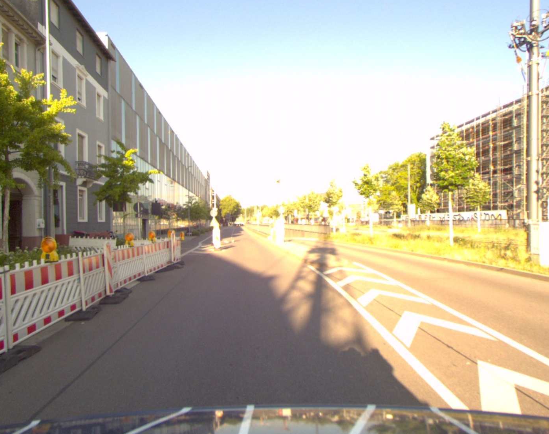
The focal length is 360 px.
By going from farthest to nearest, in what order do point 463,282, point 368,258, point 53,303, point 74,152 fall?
point 74,152 → point 368,258 → point 463,282 → point 53,303

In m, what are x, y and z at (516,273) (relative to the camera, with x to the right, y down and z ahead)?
(6.23, 1.49, 9.71)

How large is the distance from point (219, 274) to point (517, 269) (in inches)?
338

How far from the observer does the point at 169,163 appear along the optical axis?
5462cm

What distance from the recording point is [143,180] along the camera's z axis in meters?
20.8

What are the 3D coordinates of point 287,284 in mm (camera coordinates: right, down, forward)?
(300, 1827, 9588)

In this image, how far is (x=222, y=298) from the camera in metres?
7.89

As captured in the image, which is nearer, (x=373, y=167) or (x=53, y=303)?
(x=53, y=303)

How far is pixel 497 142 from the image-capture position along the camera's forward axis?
2393 inches

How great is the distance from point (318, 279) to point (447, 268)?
4778 mm

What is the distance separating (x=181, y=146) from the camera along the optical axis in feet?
222

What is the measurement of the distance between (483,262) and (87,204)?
75.5 ft

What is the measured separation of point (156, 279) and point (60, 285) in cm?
565

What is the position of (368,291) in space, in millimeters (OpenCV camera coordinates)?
(2138, 1739, 8419)

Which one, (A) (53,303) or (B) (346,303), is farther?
(B) (346,303)

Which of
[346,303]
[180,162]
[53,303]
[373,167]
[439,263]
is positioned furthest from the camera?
[180,162]

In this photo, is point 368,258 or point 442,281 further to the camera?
point 368,258

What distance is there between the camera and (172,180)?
187 feet

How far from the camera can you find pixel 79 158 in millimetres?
23201

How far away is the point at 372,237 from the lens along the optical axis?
88.9ft

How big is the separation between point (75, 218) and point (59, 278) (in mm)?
19144

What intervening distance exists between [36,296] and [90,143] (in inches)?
899

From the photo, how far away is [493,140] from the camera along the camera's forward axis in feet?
222
